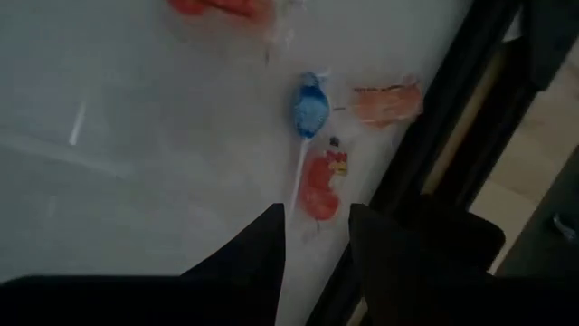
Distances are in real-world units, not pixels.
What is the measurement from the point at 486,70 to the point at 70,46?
0.765 ft

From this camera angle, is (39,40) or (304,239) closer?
(39,40)

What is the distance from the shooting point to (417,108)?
187mm

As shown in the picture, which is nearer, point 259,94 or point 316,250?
point 259,94

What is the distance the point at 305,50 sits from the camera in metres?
0.163

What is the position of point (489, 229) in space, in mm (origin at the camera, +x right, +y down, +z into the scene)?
(132, 43, 195)

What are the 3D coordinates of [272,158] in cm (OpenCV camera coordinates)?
(-1.1, -0.4, 17.8)

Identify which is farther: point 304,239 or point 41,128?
point 304,239

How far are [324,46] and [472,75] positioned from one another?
10.1 centimetres

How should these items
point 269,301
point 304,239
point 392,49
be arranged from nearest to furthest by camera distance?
point 269,301 < point 392,49 < point 304,239

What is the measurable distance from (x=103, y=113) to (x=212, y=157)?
57 mm

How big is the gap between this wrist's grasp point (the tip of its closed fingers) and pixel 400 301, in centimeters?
4.5

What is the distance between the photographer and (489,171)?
218 millimetres

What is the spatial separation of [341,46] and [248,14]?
0.181ft

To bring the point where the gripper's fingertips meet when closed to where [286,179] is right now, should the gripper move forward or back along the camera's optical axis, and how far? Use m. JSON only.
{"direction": "forward", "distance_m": 0.076}

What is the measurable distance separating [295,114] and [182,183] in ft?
0.247

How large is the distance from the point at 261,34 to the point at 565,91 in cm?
25.2

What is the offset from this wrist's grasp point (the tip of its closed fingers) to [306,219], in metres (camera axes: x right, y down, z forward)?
(-0.001, 0.018, 0.090)

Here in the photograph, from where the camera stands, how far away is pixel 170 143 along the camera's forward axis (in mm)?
158

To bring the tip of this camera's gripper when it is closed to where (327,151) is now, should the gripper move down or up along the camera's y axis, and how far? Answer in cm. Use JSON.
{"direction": "up", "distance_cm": 2.7}

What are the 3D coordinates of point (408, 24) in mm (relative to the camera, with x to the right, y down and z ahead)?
(71, -85, 177)

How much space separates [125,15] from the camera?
0.134 meters

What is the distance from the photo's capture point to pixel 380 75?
0.182 m

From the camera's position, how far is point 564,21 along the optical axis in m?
0.185

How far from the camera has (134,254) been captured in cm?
17.0

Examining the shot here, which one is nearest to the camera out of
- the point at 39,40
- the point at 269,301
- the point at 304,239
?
the point at 269,301

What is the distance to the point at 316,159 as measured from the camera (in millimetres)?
187
